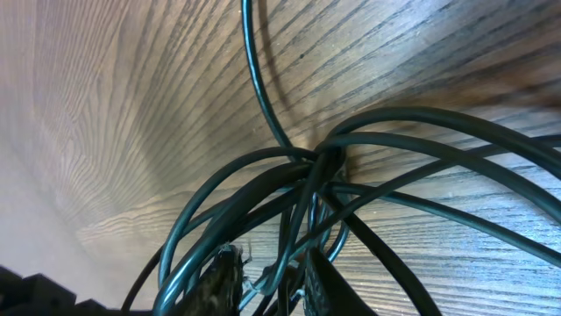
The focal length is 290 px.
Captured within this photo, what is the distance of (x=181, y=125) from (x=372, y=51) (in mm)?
144

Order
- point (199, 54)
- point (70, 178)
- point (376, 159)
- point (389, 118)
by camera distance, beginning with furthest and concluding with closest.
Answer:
point (70, 178), point (199, 54), point (376, 159), point (389, 118)

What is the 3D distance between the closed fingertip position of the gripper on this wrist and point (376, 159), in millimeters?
61

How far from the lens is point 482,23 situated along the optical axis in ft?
0.273

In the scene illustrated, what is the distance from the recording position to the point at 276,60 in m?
0.132

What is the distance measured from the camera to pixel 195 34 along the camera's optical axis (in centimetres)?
15.6

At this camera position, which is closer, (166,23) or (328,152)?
(328,152)

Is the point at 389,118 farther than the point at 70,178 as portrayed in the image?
No

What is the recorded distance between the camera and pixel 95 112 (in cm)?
28.8

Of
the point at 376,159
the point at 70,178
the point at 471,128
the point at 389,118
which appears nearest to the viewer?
the point at 471,128

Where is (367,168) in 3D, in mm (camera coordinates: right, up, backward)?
(40, -5, -127)

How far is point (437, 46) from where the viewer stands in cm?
9.2

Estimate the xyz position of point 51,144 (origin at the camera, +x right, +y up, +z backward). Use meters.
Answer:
(-0.375, 0.020, -0.466)

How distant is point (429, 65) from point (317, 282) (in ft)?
0.259

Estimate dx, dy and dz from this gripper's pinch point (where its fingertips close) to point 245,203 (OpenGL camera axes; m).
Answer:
(-0.011, 0.019, -0.001)

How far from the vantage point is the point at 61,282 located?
28.17 inches

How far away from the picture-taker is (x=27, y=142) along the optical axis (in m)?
0.571

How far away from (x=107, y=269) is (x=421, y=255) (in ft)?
2.375

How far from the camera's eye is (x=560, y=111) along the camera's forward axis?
8.1 centimetres

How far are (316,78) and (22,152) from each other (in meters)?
0.802

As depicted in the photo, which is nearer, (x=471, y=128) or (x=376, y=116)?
(x=471, y=128)

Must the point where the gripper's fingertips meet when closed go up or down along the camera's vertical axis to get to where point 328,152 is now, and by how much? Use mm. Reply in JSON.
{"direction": "up", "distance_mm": 36}

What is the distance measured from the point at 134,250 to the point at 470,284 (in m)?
0.444

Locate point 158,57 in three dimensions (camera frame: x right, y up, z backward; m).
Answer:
(-0.078, 0.065, -0.185)

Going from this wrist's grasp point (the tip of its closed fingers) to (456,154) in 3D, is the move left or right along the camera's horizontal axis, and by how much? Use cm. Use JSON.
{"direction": "right", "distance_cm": 5.2}

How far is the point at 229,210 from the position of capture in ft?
0.310

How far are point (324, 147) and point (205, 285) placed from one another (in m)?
0.069
